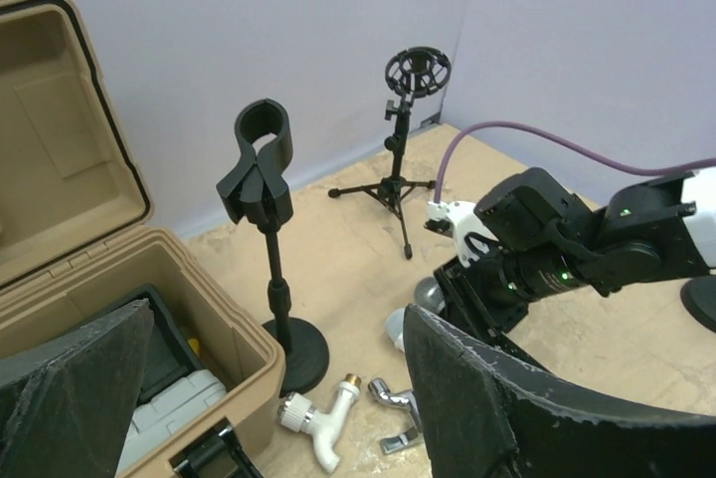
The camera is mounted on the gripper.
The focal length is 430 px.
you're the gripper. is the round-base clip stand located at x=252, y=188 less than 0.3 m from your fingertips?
Yes.

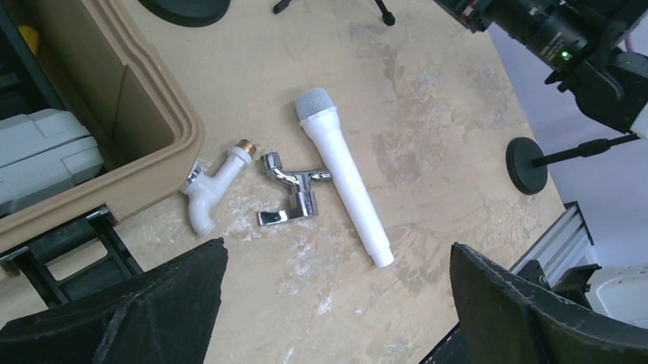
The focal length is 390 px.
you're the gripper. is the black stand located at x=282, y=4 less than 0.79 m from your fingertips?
Yes.

